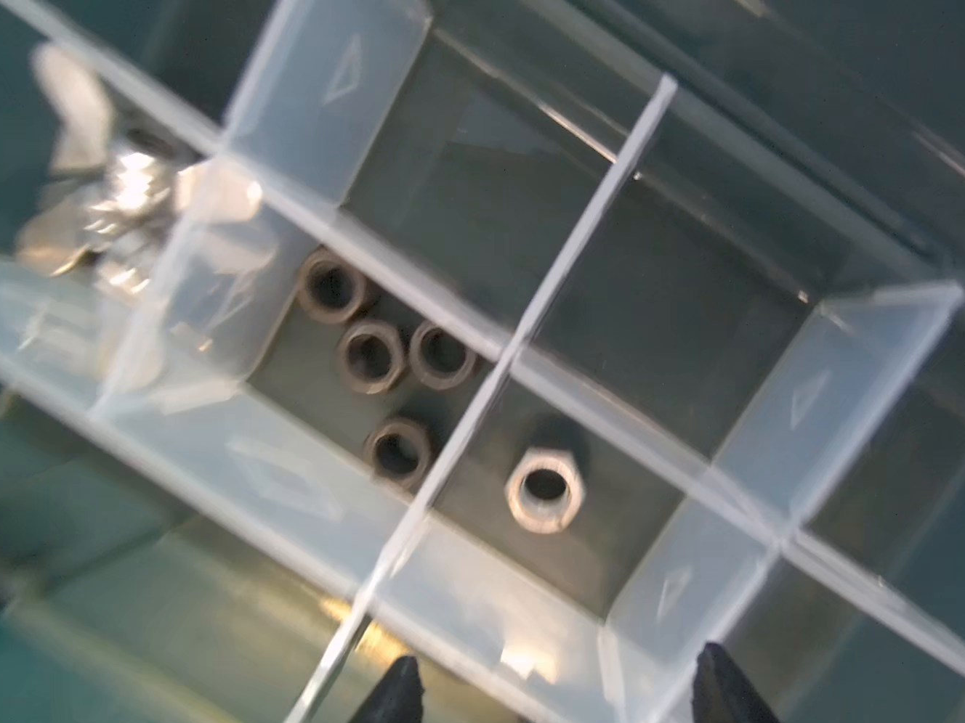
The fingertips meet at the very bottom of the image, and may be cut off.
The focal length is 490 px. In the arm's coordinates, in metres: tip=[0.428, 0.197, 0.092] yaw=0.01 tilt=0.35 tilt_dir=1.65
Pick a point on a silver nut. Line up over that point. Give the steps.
Silver nut: at (545, 491)
Where the gripper would land: (543, 552)
Gap right in the picture ≈ 0.001 m
Gap up in the picture ≈ 0.021 m
Picture right, in the arm's axes = (cos(yaw), sin(yaw)) = (cos(0.01), sin(0.01)) = (1.000, 0.010)
Picture up, in the arm's axes = (-sin(yaw), cos(yaw)) = (-0.010, 1.000)
Move = gap right × picture right + gap up × picture up = 0.001 × (1.000, 0.010) + 0.021 × (-0.010, 1.000) = (0.001, 0.021) m
New position = tip + move = (0.428, 0.197) + (0.001, 0.021) = (0.429, 0.218) m
Distance to move = √(0.001² + 0.021²) = 0.021 m
Lined up already (within 0.02 m)? 0.021 ≥ 0.02, so no
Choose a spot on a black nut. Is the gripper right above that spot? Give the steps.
Black nut: at (336, 292)
Where the gripper would land: (543, 552)
Gap right in the picture ≈ -0.066 m
Gap up in the picture ≈ 0.081 m
Picture right, in the arm's axes = (cos(yaw), sin(yaw)) = (cos(0.01), sin(0.01)) = (1.000, 0.010)
Picture up, in the arm's axes = (-sin(yaw), cos(yaw)) = (-0.010, 1.000)
Move = gap right × picture right + gap up × picture up = -0.066 × (1.000, 0.010) + 0.081 × (-0.010, 1.000) = (-0.067, 0.080) m
New position = tip + move = (0.428, 0.197) + (-0.067, 0.080) = (0.361, 0.277) m
Distance to move = √((-0.067)² + 0.080²) = 0.104 m
Lined up (within 0.02 m)? 0.104 ≥ 0.02, so no
